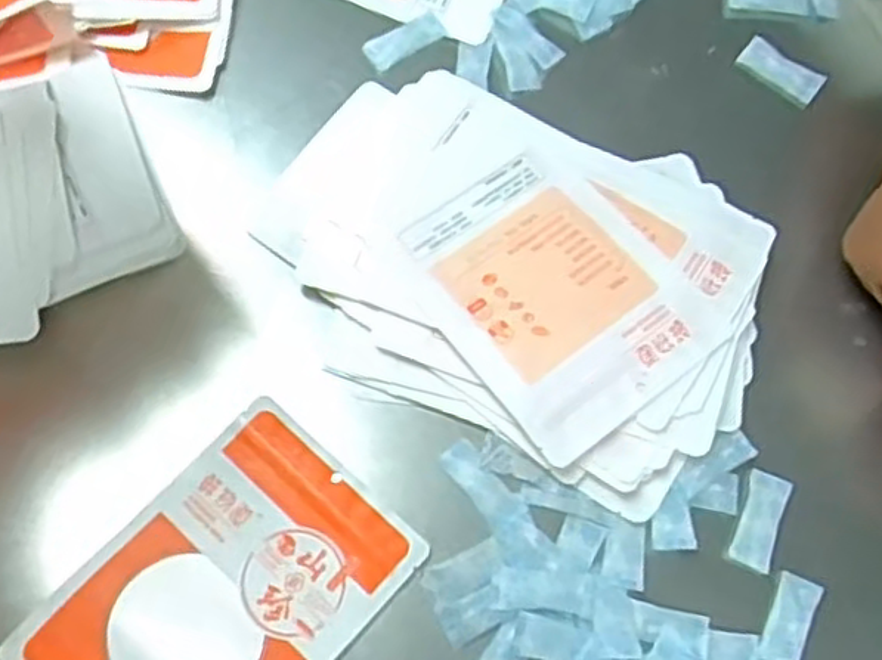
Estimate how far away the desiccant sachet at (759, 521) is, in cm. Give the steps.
Opposite edges: (774, 474), (747, 568)
Actual size ≈ 6.9 cm
Apparent size = √((774 − 747)² + (568 − 474)²) = 98 px
Focal length ≈ 910 px
Distance = focal length × actual size ÷ apparent size = 910 × 6.9 ÷ 98 = 64.1 cm
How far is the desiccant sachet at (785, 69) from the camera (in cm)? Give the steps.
Opposite edges: (743, 48), (818, 93)
Actual size ≈ 7.3 cm
Apparent size = √((818 − 743)² + (93 − 48)²) = 87 px
Distance = focal length × actual size ÷ apparent size = 910 × 7.3 ÷ 87 = 76.4 cm
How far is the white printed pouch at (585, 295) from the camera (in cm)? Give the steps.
Opposite edges: (436, 149), (652, 399)
Actual size ≈ 24.1 cm
Apparent size = √((652 − 436)² + (399 − 149)²) = 330 px
Distance = focal length × actual size ÷ apparent size = 910 × 24.1 ÷ 330 = 66.5 cm
